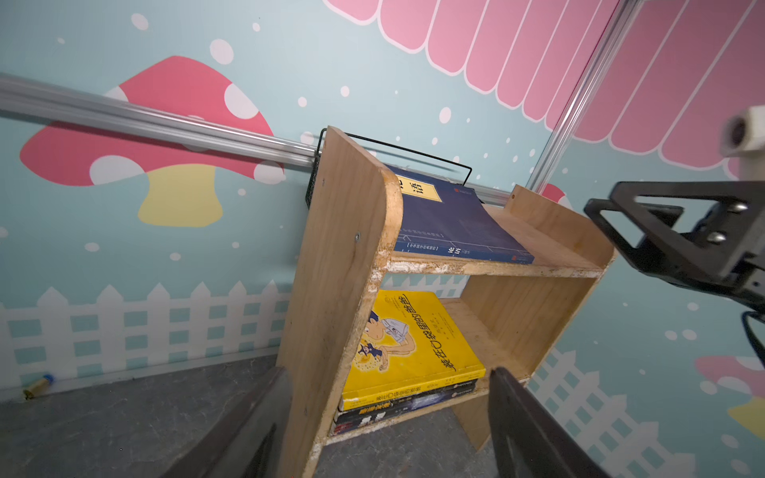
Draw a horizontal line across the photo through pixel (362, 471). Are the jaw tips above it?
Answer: yes
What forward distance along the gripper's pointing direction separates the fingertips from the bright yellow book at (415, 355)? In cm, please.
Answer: 17.9 centimetres
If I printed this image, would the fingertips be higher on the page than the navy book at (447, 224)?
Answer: no
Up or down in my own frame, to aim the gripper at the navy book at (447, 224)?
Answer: down
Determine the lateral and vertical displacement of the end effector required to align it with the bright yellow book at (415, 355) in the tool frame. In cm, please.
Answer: right by 3.9 centimetres, then down by 20.1 centimetres
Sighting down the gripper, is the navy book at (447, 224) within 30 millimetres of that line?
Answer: no
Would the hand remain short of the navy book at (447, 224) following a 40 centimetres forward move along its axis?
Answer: no
